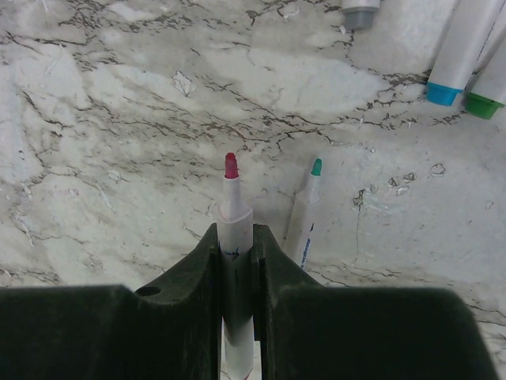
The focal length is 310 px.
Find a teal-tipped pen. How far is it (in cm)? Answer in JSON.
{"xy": [303, 222], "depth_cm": 15.2}
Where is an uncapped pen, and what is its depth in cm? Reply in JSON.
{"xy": [235, 218], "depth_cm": 10.4}
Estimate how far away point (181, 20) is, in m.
0.13
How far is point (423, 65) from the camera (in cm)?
12.1
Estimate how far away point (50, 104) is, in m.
0.16
